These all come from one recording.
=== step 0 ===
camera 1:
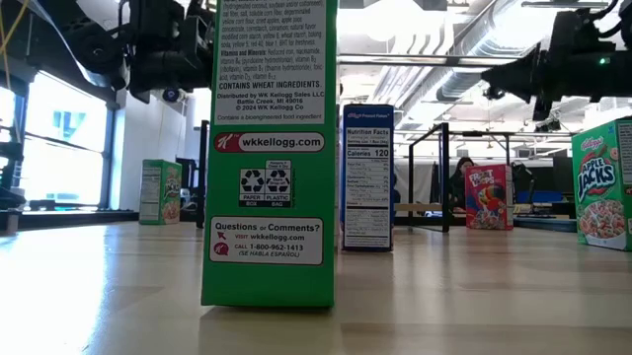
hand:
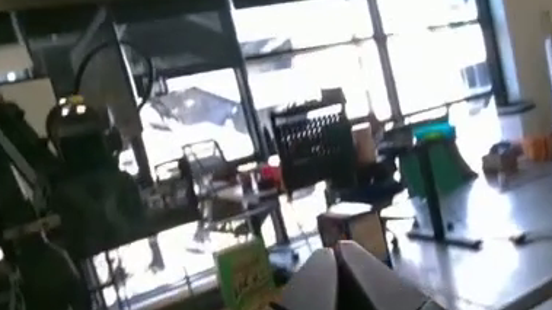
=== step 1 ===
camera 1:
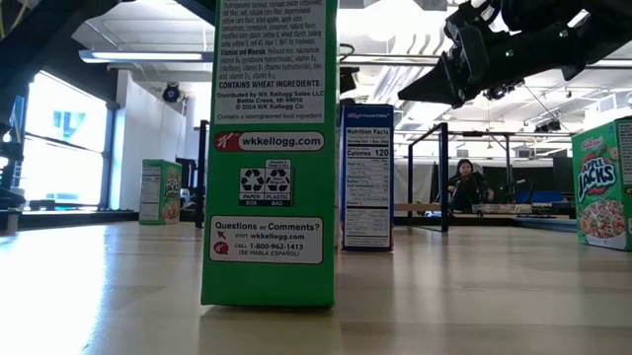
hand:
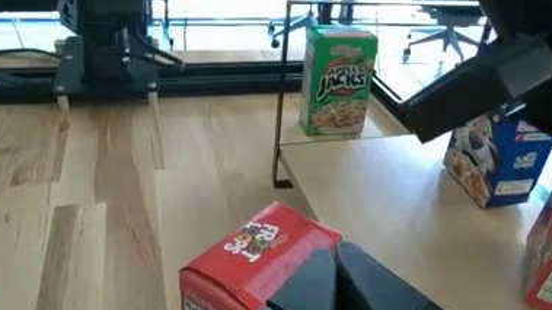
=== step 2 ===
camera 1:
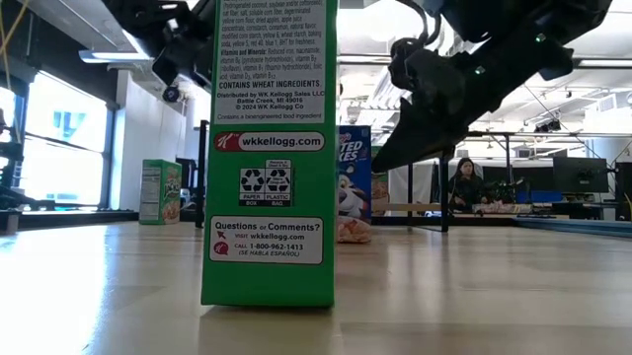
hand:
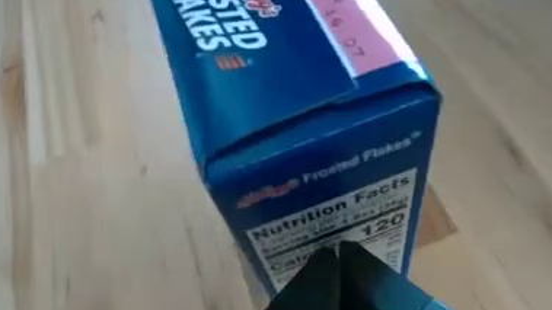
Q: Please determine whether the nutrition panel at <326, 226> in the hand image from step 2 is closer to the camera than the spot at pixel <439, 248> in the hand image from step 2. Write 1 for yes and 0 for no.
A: 1
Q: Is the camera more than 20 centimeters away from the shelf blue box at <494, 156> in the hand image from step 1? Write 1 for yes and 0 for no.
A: 1
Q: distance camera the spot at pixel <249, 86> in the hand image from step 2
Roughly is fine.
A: Depth: 8 centimeters.
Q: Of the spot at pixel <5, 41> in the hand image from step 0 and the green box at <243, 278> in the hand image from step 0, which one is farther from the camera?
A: I think the spot at pixel <5, 41> in the hand image from step 0.
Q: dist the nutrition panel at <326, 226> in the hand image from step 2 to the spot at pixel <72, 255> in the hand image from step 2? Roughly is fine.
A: 15 centimeters or so.
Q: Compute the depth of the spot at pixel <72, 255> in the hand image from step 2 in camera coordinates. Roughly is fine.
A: Estimated at 21 centimeters.
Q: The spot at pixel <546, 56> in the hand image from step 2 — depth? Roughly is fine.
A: Somewhere near 23 centimeters.
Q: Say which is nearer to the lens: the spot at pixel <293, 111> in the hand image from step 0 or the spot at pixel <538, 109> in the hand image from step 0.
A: The spot at pixel <293, 111> in the hand image from step 0 is the nearer one.
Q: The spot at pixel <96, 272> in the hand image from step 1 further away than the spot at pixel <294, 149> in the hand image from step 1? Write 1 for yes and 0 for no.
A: 0
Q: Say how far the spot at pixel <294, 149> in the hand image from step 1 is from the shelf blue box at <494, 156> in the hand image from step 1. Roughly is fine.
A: It's about 18 centimeters.
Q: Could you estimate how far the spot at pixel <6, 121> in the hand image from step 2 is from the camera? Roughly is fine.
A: Somewhere near 27 centimeters.
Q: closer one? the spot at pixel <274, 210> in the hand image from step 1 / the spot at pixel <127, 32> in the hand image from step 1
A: The spot at pixel <274, 210> in the hand image from step 1 sits closer.
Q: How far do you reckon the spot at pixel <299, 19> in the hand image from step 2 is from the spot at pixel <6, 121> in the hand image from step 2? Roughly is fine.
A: My estimate is 23 centimeters.
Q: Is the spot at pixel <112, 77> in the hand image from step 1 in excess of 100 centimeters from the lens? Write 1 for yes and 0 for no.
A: 0
